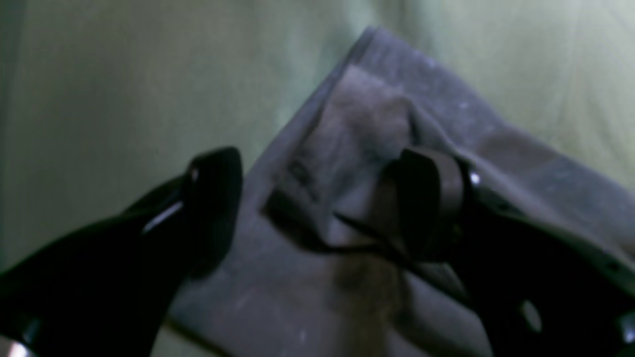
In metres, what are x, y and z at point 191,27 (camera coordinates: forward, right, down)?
(0.138, -0.068, -0.080)

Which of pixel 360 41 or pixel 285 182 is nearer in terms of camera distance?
pixel 285 182

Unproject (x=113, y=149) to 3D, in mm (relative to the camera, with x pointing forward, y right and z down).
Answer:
(119, -93, -14)

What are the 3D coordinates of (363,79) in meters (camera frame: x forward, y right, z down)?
(0.136, 0.020, -0.051)

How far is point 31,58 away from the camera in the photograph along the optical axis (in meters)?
0.125

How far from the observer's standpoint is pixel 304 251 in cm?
10.3

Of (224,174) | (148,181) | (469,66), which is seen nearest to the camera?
(224,174)

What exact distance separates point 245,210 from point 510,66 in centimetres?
16.8

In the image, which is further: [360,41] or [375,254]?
[360,41]

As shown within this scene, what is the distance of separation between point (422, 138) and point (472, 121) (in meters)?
0.036

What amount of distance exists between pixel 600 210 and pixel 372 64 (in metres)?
0.142

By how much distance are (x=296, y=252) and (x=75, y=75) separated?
13.4 centimetres

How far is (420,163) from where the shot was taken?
0.287 feet

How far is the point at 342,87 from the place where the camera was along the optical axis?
133 mm

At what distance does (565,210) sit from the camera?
0.131 m

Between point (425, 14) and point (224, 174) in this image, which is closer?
point (224, 174)

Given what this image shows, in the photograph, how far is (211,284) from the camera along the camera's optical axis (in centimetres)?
11.0

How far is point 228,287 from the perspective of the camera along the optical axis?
11.1cm

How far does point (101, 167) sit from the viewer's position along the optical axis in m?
0.117

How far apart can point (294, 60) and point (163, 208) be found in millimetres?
104

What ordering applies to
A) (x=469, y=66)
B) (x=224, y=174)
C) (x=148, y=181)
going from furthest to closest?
1. (x=469, y=66)
2. (x=148, y=181)
3. (x=224, y=174)

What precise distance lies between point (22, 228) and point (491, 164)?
20.1cm

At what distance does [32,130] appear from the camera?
0.385 ft
